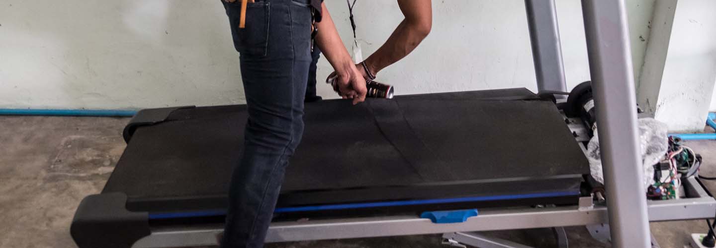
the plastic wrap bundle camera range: 7 ft.
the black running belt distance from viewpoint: 7 ft.
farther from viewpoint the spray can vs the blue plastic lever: The spray can.
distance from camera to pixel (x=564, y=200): 7 ft.
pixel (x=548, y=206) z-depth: 7 ft.
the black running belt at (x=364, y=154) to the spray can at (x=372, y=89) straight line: 1 ft.
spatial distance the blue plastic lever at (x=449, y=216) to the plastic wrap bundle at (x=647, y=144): 2 ft.
